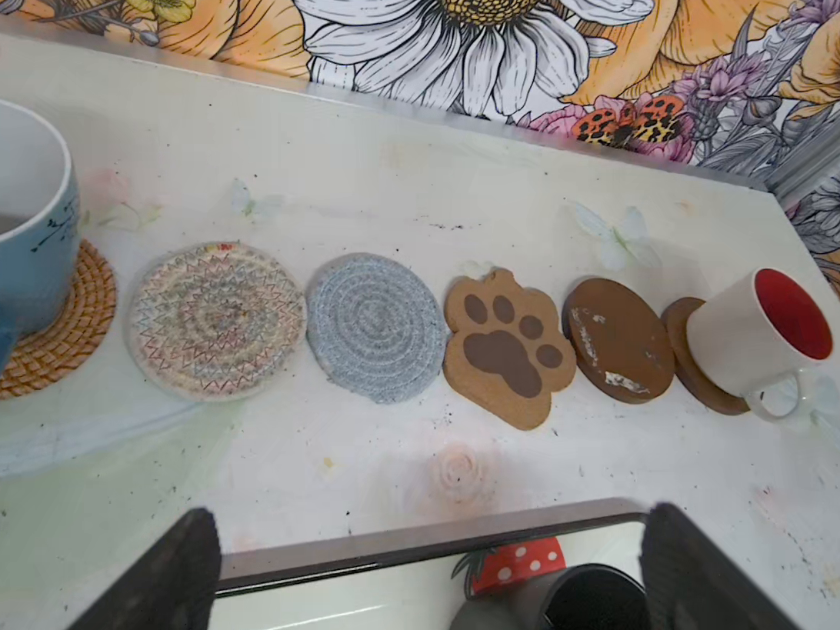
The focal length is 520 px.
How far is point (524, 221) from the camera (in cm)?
50.8
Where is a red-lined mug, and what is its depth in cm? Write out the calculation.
Pixel: (754, 335)
Edges: (721, 389), (817, 304)
Size in the image = sqrt((817 - 721)^2 + (389 - 304)^2) = 128 px
Actual size: about 11.0 cm
Depth = focal length * actual size / size in the image = 520 * 11.0 / 128 = 44.7 cm
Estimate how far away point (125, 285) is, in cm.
33.0
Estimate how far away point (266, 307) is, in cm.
35.1
